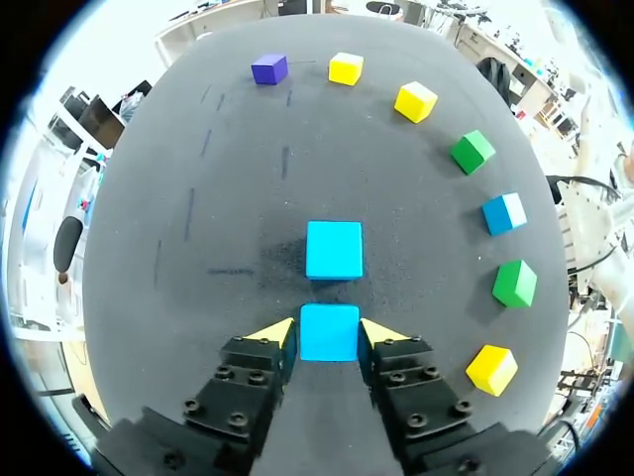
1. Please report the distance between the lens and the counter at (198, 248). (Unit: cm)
14.0 centimetres
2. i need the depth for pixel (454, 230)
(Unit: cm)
14.8 centimetres
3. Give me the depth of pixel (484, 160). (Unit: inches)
5.2 inches
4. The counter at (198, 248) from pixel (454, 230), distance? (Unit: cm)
20.4 centimetres
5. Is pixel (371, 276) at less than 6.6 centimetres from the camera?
No
